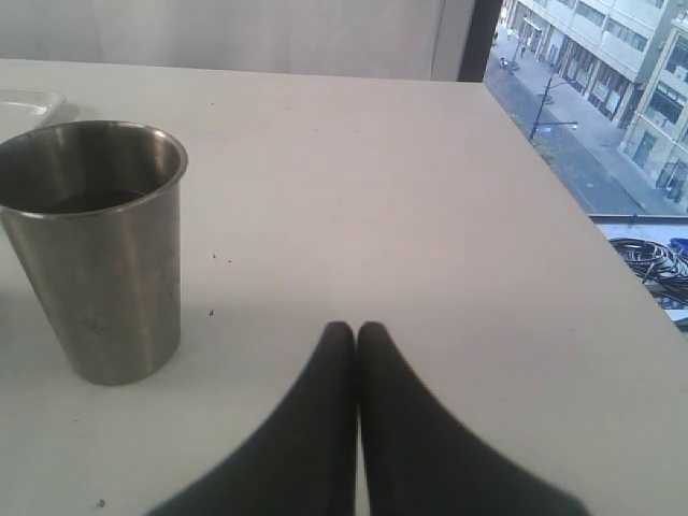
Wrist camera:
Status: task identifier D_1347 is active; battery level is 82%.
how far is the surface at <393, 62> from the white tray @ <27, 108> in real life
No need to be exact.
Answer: Approximately 54 centimeters
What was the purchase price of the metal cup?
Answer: The photograph cannot reveal its price.
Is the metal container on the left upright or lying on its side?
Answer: The metal container is standing upright.
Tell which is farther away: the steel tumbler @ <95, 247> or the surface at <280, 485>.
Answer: The steel tumbler @ <95, 247>
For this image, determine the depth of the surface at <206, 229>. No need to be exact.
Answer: Approximately 43 centimeters
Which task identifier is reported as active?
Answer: D_1347.
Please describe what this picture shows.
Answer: A metal cup stands on the left of a pale tabletop, with the dark tips of a gripper in the foreground and a street and buildings visible beyond the table at the upper right.
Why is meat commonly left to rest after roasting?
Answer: Resting allows the juices to redistribute, so that less liquid is lost when the meat is carved.
